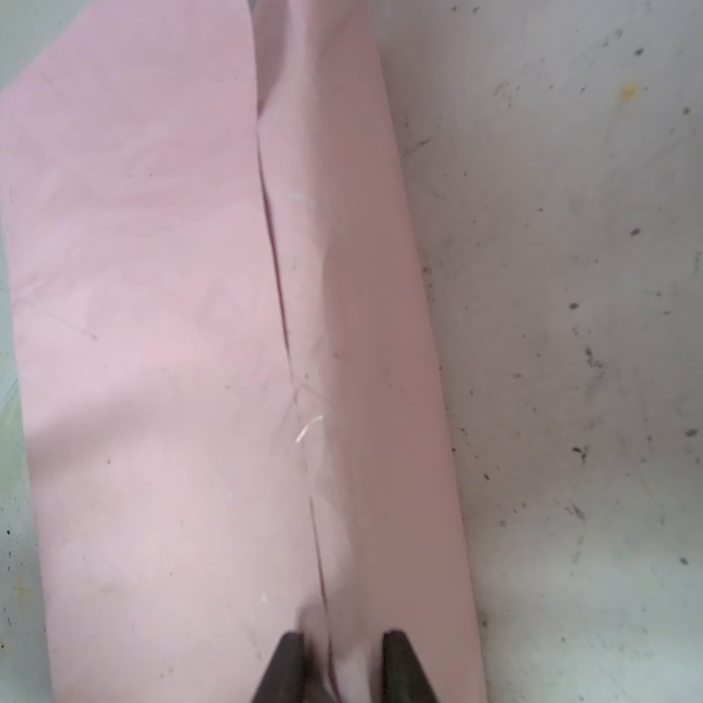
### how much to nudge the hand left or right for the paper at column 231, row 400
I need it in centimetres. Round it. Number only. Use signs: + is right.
-2

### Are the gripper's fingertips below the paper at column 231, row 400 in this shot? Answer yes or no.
Yes.

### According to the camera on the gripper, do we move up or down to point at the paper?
up

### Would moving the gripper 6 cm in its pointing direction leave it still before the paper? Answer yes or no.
No.

